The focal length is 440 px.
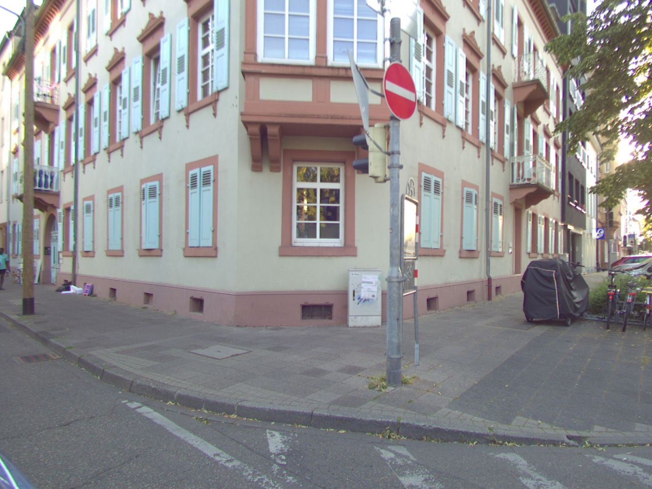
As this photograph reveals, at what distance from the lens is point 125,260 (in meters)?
12.8

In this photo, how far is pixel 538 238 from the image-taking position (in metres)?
18.1

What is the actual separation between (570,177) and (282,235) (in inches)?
895

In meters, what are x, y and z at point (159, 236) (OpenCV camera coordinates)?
(-4.01, -0.17, 11.00)

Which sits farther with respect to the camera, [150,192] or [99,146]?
[99,146]

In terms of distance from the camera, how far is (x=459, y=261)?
36.2 feet

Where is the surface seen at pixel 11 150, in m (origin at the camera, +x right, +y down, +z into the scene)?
(-18.05, -5.25, 26.80)

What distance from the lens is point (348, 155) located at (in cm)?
842

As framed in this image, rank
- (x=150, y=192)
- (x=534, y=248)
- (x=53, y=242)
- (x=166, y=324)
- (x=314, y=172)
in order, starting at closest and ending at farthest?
(x=166, y=324)
(x=314, y=172)
(x=150, y=192)
(x=534, y=248)
(x=53, y=242)

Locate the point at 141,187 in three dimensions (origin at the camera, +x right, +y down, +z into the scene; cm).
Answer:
(-475, -142, 1182)

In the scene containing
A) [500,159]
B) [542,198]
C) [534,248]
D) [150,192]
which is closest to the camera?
[150,192]

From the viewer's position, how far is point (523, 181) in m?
14.6

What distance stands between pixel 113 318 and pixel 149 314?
2.78ft

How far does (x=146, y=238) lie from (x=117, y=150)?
3549mm

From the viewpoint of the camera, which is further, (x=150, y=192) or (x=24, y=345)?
(x=150, y=192)

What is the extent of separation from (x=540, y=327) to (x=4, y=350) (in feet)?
29.6

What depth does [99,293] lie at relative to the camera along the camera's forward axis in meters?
14.2

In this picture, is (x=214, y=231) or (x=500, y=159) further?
(x=500, y=159)

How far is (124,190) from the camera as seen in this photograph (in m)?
12.8

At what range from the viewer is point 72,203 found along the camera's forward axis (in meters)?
16.9

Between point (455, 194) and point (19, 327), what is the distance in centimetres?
994

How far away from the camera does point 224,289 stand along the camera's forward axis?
341 inches

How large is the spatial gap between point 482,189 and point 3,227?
95.5ft
